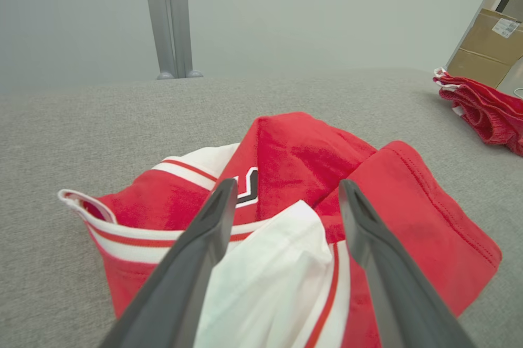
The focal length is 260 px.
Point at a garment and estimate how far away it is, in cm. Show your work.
Location: (508, 122)
Edge pixels: (488, 144), (508, 95)
Size in the image = √((508 − 488)² + (144 − 95)²) = 53 px
Actual size ≈ 6.5 cm
Depth = focal length × actual size / size in the image = 260 × 6.5 / 53 = 31.9 cm
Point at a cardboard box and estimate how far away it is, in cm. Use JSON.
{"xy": [501, 39], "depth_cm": 96.5}
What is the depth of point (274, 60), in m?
0.69
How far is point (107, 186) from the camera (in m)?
0.19
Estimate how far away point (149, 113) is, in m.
0.27
